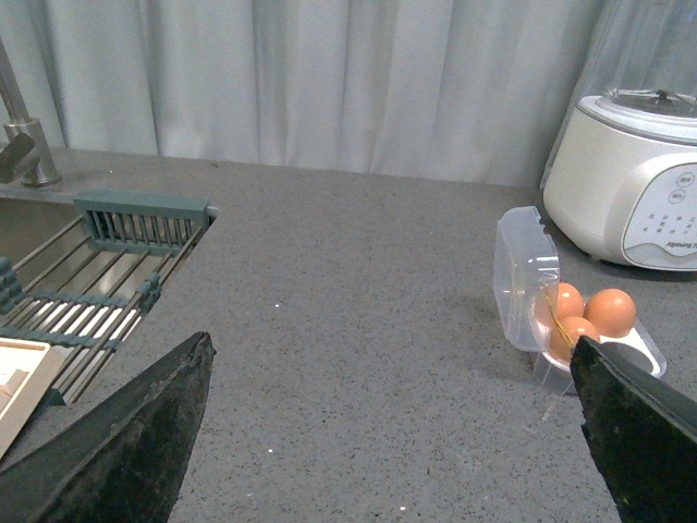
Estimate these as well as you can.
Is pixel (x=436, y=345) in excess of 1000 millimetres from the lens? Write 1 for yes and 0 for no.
0
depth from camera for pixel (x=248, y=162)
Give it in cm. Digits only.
77
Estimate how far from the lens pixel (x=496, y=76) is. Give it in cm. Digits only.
66
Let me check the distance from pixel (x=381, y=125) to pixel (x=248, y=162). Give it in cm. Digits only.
24
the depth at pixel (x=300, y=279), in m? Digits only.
0.49
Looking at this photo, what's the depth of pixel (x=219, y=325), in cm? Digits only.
41
